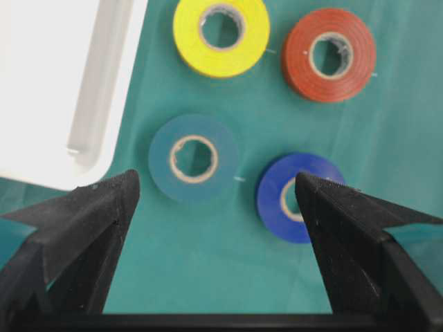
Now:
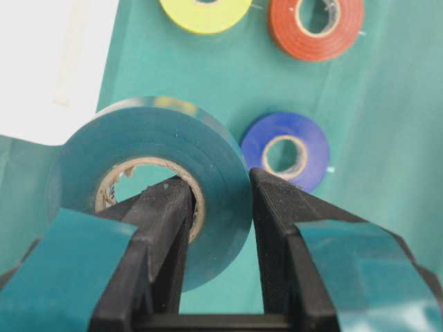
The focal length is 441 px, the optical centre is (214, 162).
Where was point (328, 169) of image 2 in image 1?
hidden
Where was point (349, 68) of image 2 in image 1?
[362, 109]
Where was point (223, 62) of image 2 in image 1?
[239, 105]
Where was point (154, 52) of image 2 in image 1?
[171, 96]
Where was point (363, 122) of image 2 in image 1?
[378, 162]
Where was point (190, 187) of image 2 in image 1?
moved
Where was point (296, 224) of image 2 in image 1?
on the gripper
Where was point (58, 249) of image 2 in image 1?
on the gripper
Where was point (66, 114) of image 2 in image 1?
[82, 158]
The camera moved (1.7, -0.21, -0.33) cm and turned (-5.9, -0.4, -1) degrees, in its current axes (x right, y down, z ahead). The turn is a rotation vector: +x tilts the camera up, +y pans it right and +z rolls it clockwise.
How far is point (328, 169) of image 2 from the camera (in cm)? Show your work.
Same point in image 1: hidden, so can't triangulate
Depth by eye ≈ 39.2 cm
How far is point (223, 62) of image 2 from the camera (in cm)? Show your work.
Same point in image 1: (239, 105)
Lens distortion: small
Without the rotation = (239, 105) rotated by (5.9, 0.4, 1) degrees = (244, 58)
Disparity in x = 244 - 223 = 21 px
Pixels from centre = 244 - 214 = 30 px
Depth = (focal length * move right - pixels from centre * move ahead) / disparity = (441 * 1.7 - 30 * (-0.33)) / 21 = (749.7 - (-9.9)) / 21 = 759.6 / 21 = 36.2 cm
